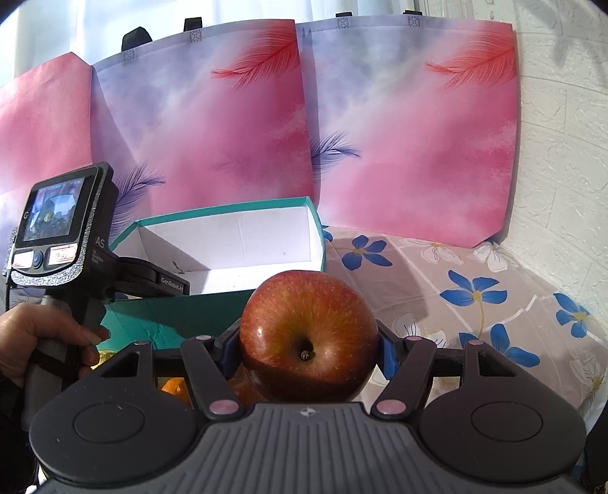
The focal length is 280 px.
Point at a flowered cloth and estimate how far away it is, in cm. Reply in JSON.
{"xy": [450, 295], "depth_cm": 34.7}
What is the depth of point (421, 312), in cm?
32.8
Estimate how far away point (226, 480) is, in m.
0.035
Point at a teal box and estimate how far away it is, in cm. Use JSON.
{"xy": [227, 249], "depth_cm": 42.4}
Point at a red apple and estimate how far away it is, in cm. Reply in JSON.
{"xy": [309, 335], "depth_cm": 10.1}
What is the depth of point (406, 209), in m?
0.468
